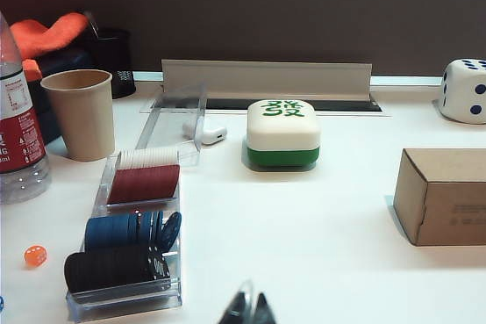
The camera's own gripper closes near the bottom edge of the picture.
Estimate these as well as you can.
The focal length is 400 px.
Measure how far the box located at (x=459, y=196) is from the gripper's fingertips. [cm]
Approximately 28.7 centimeters.
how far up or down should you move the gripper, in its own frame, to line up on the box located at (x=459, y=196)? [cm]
11.9 centimeters down.
